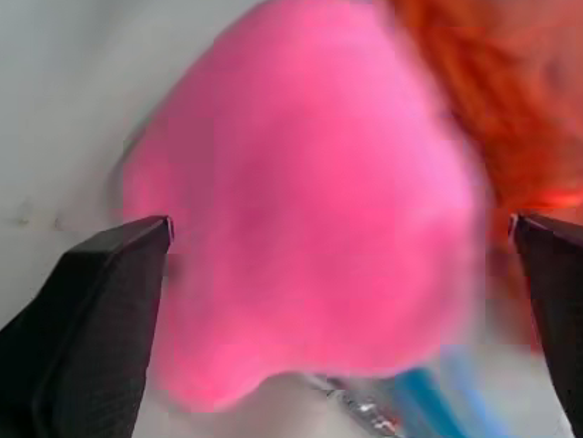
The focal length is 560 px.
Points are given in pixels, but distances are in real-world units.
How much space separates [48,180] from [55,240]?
2.2 centimetres

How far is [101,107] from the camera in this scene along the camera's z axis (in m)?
0.201

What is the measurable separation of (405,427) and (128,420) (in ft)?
0.376

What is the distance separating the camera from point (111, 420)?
2.91 inches

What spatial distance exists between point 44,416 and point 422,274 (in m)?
0.072

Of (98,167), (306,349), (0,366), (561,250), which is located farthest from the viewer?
(98,167)

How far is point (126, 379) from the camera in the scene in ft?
0.260

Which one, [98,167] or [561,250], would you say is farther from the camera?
[98,167]

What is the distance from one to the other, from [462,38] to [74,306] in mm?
195

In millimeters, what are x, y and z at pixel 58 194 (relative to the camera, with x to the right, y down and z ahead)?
(-76, -8, 182)

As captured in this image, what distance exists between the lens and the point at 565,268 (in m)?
0.083

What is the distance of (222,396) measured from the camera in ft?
0.489

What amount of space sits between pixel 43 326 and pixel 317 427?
0.396ft

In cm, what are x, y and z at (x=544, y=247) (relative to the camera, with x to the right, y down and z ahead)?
(4.1, 0.5, 9.1)

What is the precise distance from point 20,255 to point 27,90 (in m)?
0.063

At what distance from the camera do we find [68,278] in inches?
2.82

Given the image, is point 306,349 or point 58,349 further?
point 306,349

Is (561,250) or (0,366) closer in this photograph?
(0,366)

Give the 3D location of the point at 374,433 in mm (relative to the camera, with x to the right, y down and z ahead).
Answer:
(25, 64, 172)

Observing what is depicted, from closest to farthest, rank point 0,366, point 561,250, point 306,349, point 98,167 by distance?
point 0,366 < point 561,250 < point 306,349 < point 98,167

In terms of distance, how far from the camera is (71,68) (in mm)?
205

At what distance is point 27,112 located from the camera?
0.630 ft

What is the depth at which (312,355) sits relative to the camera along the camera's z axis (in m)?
0.123
